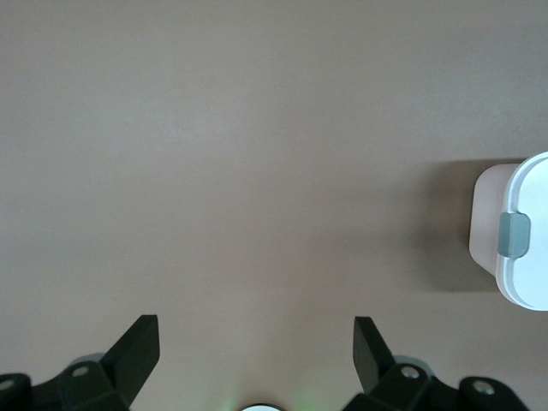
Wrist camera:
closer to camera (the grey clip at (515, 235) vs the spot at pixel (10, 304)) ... The grey clip at (515, 235).
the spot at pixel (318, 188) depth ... 0.630m.
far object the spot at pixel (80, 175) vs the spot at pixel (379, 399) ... The spot at pixel (80, 175).
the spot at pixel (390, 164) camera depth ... 0.619m.
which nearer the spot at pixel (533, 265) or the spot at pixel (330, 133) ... The spot at pixel (533, 265).
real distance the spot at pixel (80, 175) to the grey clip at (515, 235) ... 0.749m.
